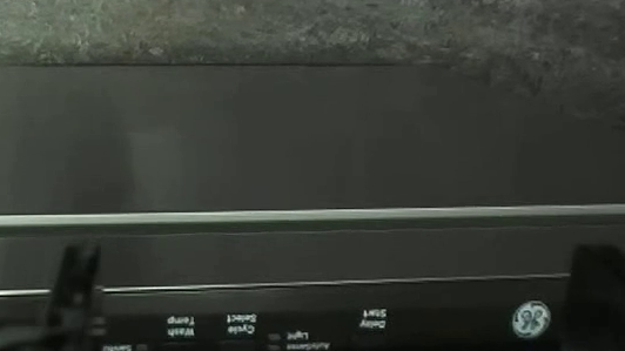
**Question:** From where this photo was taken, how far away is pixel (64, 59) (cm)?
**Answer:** 111.2 cm

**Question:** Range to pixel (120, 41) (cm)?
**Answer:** 112.9 cm

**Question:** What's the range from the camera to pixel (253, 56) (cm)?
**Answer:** 119.1 cm

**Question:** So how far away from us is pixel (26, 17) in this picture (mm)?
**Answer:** 1080 mm

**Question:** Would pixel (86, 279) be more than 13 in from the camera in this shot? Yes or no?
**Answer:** No

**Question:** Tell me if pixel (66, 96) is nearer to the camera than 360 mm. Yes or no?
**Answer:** No

